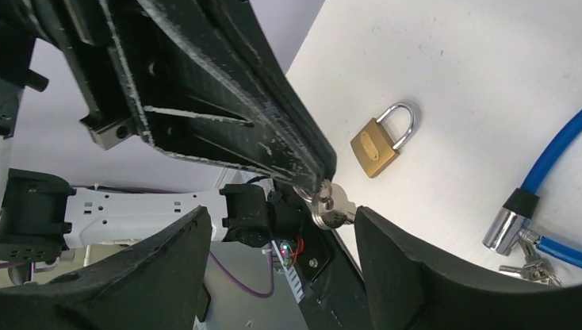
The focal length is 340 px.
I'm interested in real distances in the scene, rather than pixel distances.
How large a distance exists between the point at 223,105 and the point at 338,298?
41.5cm

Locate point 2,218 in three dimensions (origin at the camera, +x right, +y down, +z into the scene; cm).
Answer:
(-31.1, 5.8, 36.0)

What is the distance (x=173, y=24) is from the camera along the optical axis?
0.382 feet

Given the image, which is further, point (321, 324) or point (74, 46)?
point (321, 324)

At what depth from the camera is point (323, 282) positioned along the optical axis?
507 millimetres

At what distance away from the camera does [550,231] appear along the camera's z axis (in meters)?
0.30

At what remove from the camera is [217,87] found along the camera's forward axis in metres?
0.13

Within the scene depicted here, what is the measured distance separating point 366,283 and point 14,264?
42.1cm

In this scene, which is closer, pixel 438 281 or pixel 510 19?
pixel 438 281

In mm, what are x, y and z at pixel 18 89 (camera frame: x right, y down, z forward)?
(-157, -43, 193)

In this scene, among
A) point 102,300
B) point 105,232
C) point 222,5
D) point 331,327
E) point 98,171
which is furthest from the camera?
point 98,171

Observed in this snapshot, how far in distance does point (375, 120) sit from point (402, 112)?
37mm

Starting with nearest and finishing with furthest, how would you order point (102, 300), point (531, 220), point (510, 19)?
point (102, 300), point (531, 220), point (510, 19)

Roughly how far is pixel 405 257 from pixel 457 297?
0.090 ft

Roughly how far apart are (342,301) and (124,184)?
1.841 feet

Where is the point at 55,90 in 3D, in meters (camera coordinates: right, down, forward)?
(-0.411, -0.129, 0.587)

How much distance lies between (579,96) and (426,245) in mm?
300

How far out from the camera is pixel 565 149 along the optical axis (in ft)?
0.97

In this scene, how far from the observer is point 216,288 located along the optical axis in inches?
30.94

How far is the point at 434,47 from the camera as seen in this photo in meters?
0.42

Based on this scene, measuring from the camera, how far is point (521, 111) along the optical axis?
0.33 meters

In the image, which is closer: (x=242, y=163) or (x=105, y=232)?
(x=242, y=163)

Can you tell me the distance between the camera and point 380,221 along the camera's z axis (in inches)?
4.69
